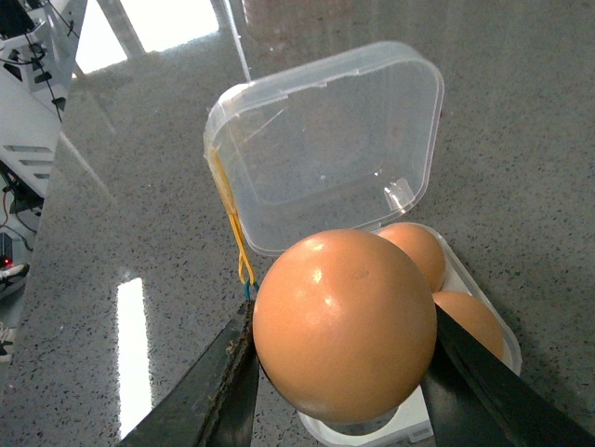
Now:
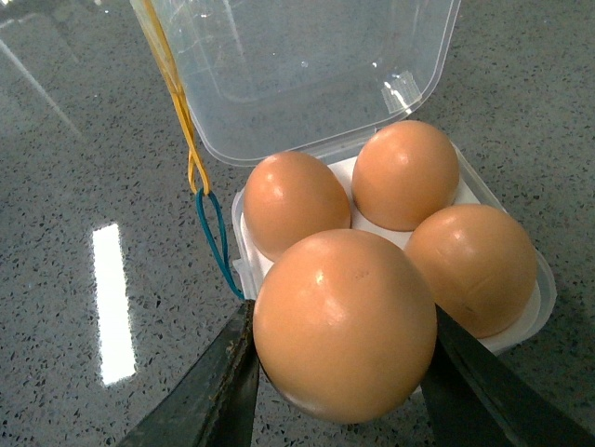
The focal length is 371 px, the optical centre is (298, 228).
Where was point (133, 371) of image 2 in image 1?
hidden
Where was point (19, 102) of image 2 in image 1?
[87, 192]
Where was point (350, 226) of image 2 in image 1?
hidden
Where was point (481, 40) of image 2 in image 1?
[469, 134]
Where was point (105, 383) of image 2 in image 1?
hidden
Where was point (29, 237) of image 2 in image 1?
[99, 309]
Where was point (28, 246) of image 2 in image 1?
[98, 316]
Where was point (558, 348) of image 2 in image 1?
hidden
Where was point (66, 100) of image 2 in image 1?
[125, 189]
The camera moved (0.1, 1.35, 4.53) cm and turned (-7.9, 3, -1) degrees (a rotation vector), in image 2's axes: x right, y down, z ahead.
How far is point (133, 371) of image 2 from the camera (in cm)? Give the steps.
In image 1: hidden, so can't triangulate
Depth by eye: about 16.0 cm
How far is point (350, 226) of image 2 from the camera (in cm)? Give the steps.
In image 1: hidden, so can't triangulate
Depth by eye: about 14.9 cm
